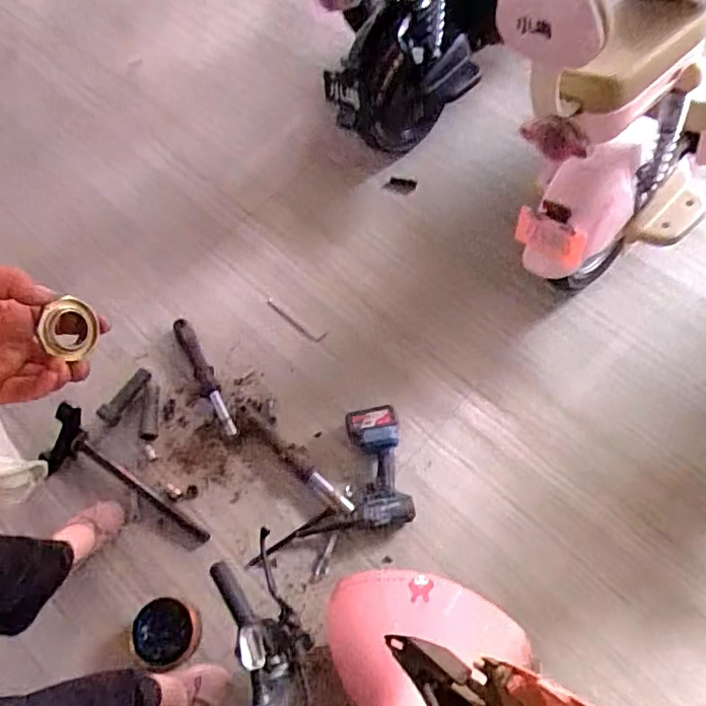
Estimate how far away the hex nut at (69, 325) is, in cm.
41.9
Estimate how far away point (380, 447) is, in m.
1.194
